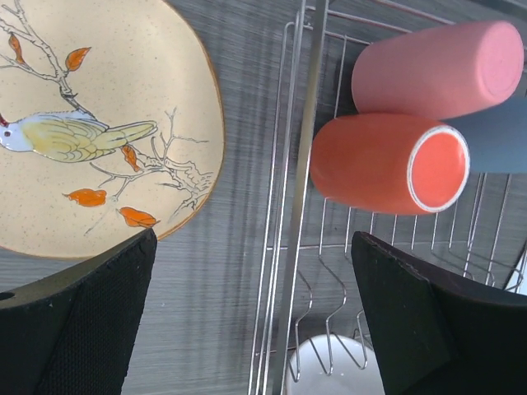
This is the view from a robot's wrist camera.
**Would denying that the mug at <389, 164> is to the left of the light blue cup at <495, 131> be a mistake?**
Yes

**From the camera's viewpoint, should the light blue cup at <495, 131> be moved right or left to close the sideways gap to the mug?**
Left

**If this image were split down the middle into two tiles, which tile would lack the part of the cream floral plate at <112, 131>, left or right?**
Right

